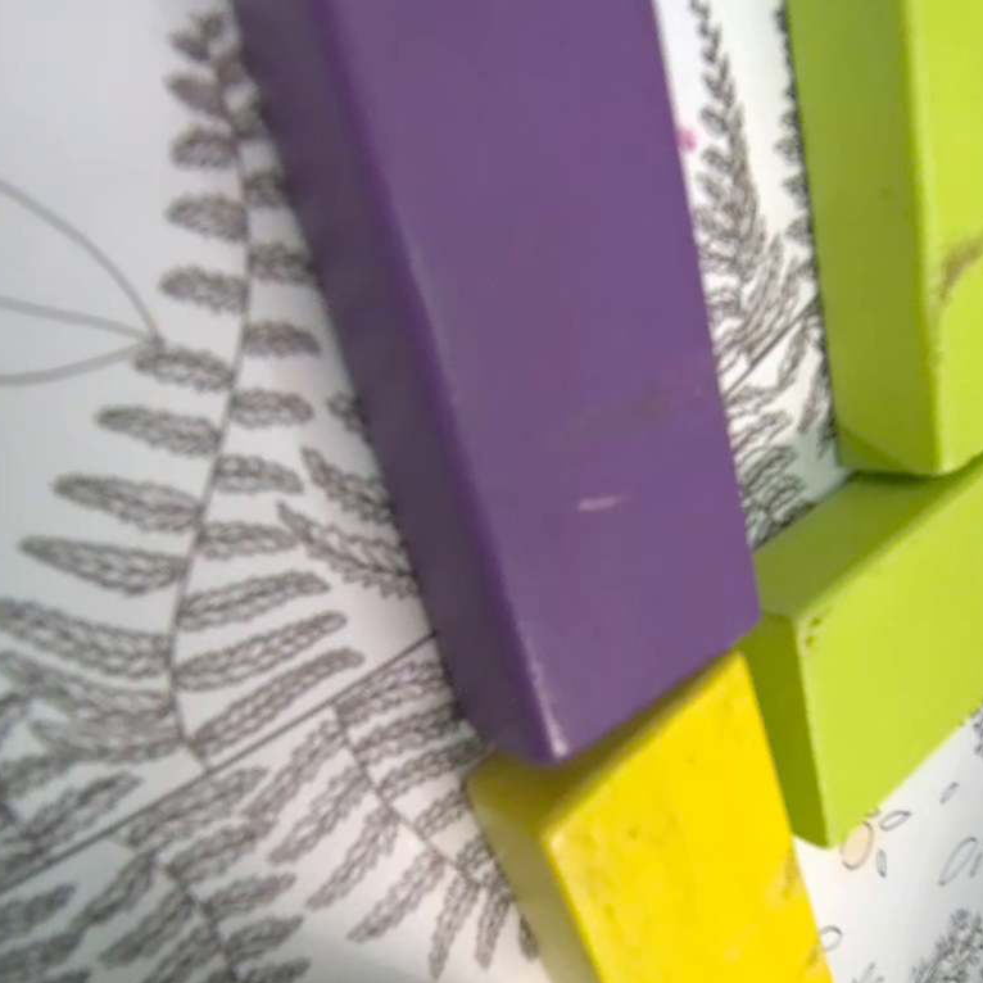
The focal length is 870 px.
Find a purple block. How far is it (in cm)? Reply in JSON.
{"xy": [447, 19], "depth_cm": 5.8}
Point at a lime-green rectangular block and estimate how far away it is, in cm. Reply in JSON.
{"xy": [927, 3], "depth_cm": 8.5}
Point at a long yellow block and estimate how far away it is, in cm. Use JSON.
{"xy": [644, 842], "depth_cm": 8.3}
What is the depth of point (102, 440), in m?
0.064
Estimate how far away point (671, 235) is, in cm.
7.1
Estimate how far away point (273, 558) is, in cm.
7.3
